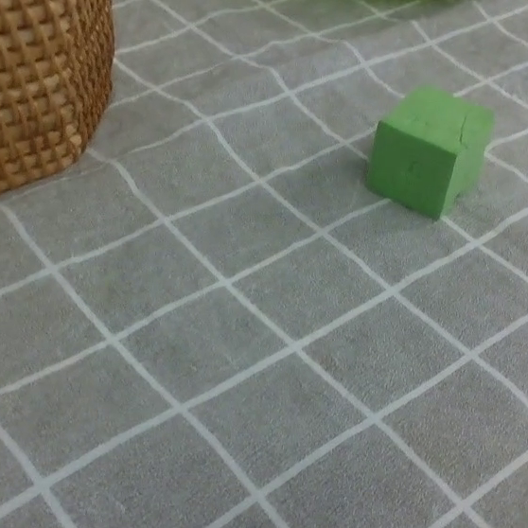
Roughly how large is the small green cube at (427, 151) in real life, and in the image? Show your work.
Actual size ≈ 4.8 cm
Edges: (406, 207), (449, 95)
Size in pixels = √((449 − 406)² + (207 − 95)²) = 120 px
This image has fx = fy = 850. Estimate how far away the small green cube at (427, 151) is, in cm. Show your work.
Depth = focal length × actual size / size in pixels = 850 × 4.8 / 120 = 34.0 cm
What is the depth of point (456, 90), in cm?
43.9
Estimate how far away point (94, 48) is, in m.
0.342
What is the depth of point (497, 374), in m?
0.300
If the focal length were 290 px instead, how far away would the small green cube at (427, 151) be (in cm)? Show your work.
Depth = focal length × actual size / size in pixels = 290 × 4.8 / 120 = 11.6 cm
